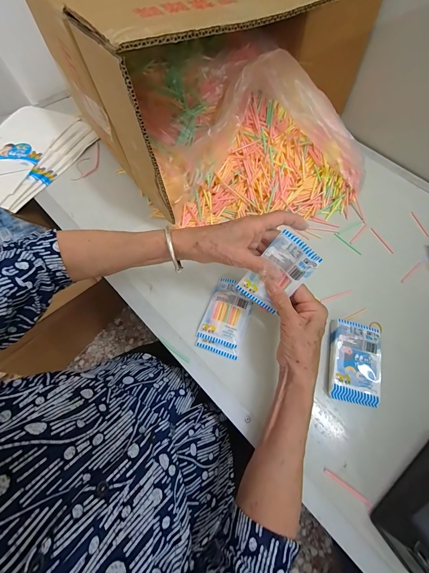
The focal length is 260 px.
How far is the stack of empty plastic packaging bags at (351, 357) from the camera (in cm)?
38.5
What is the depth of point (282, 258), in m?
0.323
